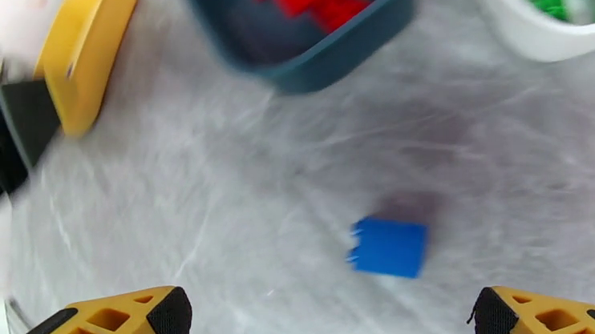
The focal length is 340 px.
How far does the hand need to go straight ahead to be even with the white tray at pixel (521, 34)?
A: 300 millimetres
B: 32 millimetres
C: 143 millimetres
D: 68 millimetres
C: 143 millimetres
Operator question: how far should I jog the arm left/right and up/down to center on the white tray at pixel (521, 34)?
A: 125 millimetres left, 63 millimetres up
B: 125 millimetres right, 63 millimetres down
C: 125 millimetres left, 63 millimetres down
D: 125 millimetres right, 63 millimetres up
D: 125 millimetres right, 63 millimetres up
